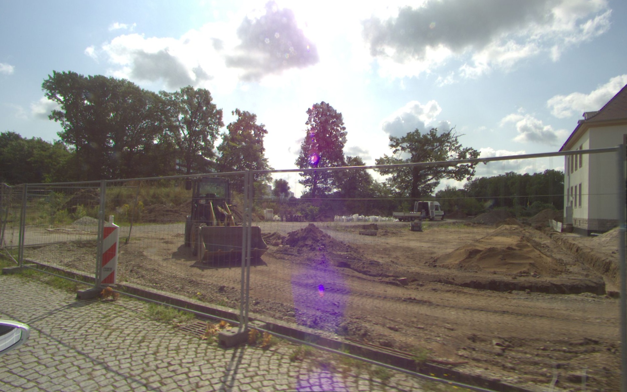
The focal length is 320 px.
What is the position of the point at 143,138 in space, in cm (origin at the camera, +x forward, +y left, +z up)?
(6946, 3702, 1318)

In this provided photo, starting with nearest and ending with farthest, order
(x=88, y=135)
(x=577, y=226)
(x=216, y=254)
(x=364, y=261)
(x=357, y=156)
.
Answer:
(x=216, y=254) → (x=364, y=261) → (x=577, y=226) → (x=357, y=156) → (x=88, y=135)

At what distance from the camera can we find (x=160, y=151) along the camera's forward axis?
7215cm

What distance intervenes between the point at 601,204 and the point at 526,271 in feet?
86.9

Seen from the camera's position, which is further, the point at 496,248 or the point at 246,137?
the point at 246,137

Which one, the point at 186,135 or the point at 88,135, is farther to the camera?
the point at 88,135

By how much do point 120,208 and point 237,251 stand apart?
19148 mm

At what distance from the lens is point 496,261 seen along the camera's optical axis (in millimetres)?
10736

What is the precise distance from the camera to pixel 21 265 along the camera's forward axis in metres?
7.41

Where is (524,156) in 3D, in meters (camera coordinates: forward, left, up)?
(2.55, -1.68, 0.35)

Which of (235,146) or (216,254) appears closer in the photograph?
(216,254)

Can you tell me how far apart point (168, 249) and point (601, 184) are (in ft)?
116

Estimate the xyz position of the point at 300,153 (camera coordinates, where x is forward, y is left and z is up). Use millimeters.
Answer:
(65743, 2805, 9607)

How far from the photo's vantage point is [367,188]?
5372 cm

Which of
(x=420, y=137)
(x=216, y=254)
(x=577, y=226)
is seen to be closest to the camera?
(x=216, y=254)

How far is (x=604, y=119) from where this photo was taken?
28426 millimetres

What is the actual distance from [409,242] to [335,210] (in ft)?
101

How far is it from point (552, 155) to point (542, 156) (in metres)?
0.06

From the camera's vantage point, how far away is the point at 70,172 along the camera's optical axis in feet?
212

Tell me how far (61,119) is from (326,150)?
5919 cm

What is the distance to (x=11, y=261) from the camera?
27.2 ft

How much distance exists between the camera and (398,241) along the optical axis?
20678 mm

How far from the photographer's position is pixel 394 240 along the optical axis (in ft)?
67.8
